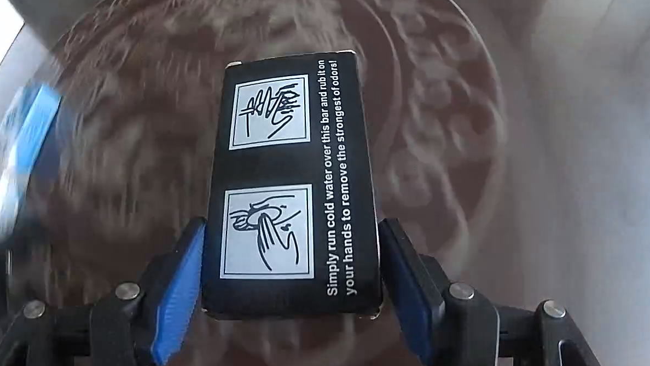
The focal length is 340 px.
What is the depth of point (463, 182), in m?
0.13
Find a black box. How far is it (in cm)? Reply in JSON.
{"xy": [290, 245], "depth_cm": 9.6}
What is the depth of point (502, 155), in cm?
13.0
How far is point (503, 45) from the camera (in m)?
0.16
